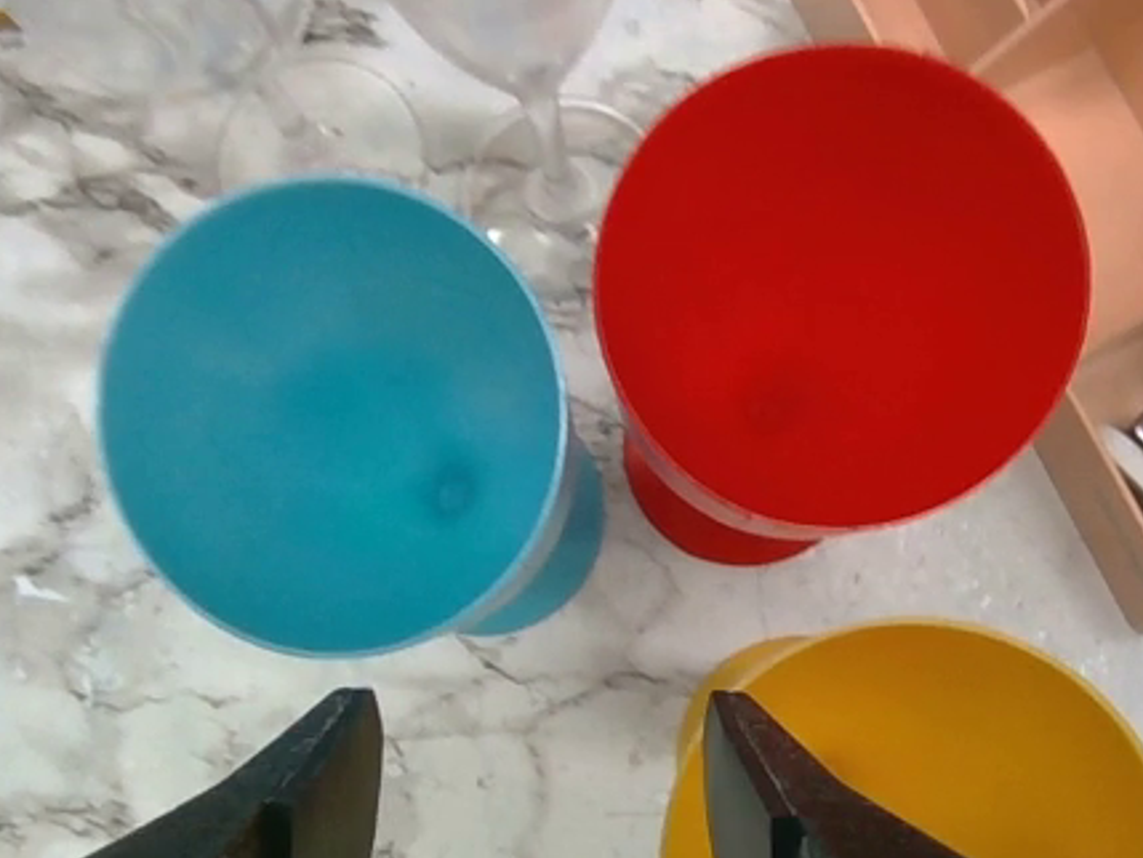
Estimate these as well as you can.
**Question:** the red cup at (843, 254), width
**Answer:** 8.2 cm

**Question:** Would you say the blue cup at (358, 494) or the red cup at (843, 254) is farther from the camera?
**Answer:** the blue cup

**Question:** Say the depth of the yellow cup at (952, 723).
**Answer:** 20.3 cm

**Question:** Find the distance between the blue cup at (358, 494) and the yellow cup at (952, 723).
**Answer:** 15.7 cm

